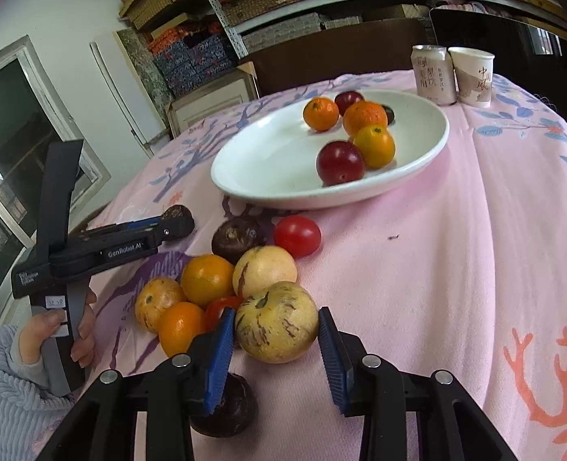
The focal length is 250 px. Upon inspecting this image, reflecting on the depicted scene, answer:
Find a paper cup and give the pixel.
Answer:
(473,76)

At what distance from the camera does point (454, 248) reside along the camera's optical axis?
131 millimetres

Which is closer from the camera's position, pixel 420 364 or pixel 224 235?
pixel 420 364

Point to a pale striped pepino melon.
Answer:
(276, 321)

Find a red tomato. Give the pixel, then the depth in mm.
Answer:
(297, 236), 160 mm

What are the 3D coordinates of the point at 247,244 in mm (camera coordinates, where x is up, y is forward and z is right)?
(-10, 181, -26)

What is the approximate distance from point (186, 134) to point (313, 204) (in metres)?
0.598

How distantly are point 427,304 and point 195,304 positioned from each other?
13.8 cm

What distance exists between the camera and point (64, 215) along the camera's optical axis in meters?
0.124

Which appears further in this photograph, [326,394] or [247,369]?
[247,369]

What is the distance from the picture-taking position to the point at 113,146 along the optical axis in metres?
1.122

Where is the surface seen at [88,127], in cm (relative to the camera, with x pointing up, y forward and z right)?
(58.9, 96.8, -104.6)

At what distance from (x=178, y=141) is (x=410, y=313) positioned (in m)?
0.658

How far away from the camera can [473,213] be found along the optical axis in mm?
142

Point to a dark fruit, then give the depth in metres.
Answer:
(238,239), 0.185 metres

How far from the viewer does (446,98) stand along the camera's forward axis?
0.270 metres

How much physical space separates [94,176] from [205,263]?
4.698 ft

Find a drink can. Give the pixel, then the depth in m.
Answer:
[435, 75], 0.253 m

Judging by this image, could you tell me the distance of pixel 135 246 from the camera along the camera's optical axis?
157 millimetres

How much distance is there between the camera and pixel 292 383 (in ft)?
0.370

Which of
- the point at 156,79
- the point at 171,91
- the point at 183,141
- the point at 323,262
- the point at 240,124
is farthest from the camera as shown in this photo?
the point at 171,91

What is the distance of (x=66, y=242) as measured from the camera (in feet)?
0.418
